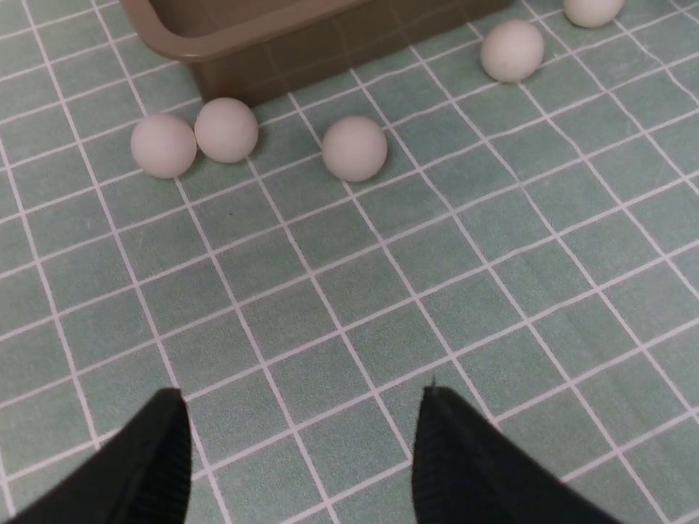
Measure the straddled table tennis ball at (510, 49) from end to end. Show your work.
Physical size: about 3.9 cm
Opposite edges: (491, 30), (533, 72)
Size in pixels = sqrt((533 - 491)^2 + (72 - 30)^2) = 59 px
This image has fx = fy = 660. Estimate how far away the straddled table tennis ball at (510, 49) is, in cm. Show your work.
Distance from the camera = focal length * physical size / size in pixels = 660 * 3.9 / 59 = 43.6 cm
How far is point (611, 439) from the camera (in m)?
0.34
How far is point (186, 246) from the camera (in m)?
0.40
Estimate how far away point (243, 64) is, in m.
0.39
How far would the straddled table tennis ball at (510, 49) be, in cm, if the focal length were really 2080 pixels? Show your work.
Distance from the camera = focal length * physical size / size in pixels = 2080 * 3.9 / 59 = 137.5 cm
